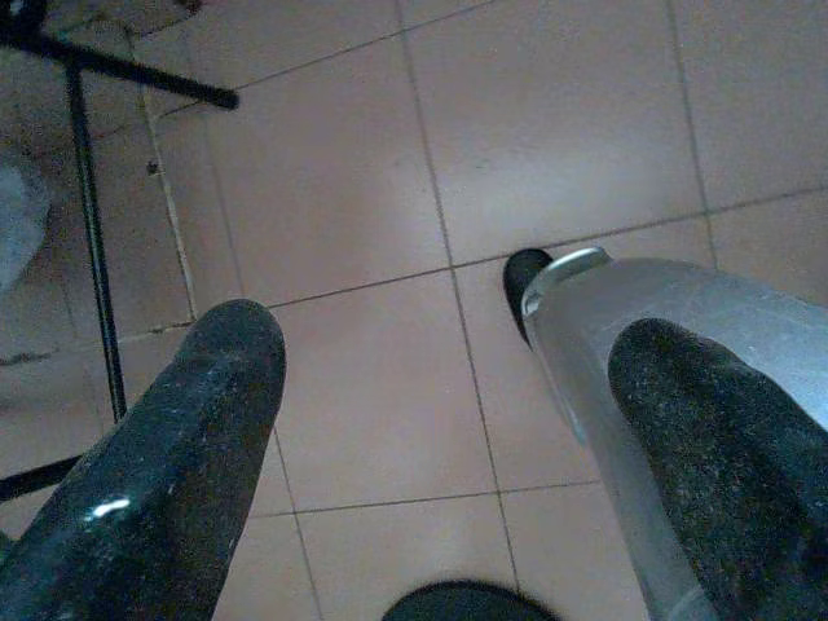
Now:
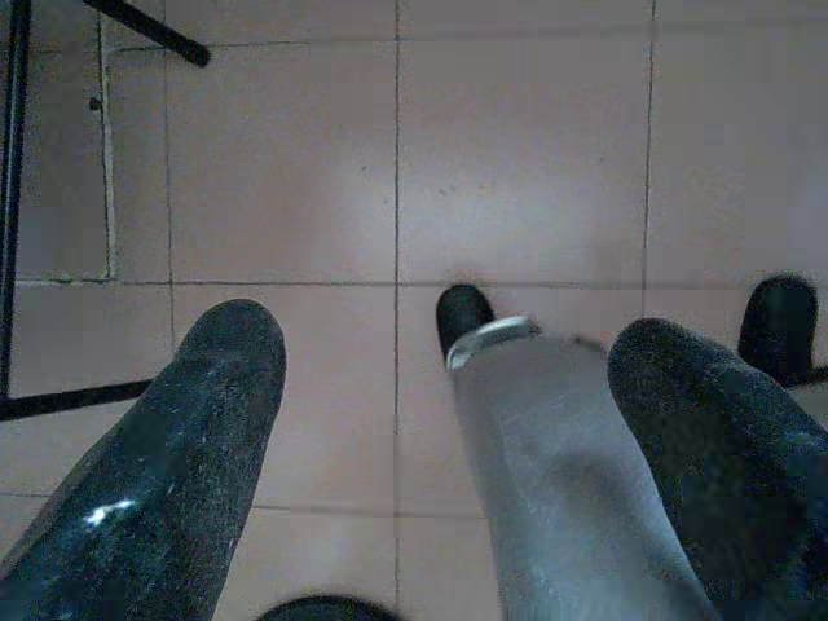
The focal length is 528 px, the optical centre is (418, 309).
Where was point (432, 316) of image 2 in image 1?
[499, 289]
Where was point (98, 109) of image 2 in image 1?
[156, 172]
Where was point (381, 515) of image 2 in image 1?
[485, 495]
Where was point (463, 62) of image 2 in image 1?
[471, 36]
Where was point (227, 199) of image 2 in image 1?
[280, 225]
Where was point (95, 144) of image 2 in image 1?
[159, 203]
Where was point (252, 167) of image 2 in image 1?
[296, 189]
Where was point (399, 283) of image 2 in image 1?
[455, 265]
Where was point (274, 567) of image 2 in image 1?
[395, 560]
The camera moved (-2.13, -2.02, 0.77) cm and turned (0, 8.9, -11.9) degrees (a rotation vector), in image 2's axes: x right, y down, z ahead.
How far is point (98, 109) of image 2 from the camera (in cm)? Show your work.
Match in image 1: (156, 172)
Lens distortion: small
Without the rotation = (156, 172) rotated by (0, -8.9, 11.9) degrees = (84, 95)
Disparity in x = 84 - 98 = -14 px
Pixels from centre = 84 - 418 = -334 px
Depth = (focal length * move right - pixels from centre * move ahead) / disparity = (528 * (-2.13) - (-334) * 0.77) / (-14) = (-1124.64 - (-257.18)) / (-14) = -867.46 / (-14) = 62.0 cm
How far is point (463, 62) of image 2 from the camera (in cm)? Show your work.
Match in image 1: (471, 36)
Lens distortion: small
Without the rotation = (471, 36) rotated by (0, -8.9, 11.9) degrees = (444, 47)
Disparity in x = 444 - 463 = -19 px
Pixels from centre = 444 - 418 = 26 px
Depth = (focal length * move right - pixels from centre * move ahead) / disparity = (528 * (-2.13) - 26 * 0.77) / (-19) = (-1124.64 - 20.02) / (-19) = -1144.66 / (-19) = 60.2 cm
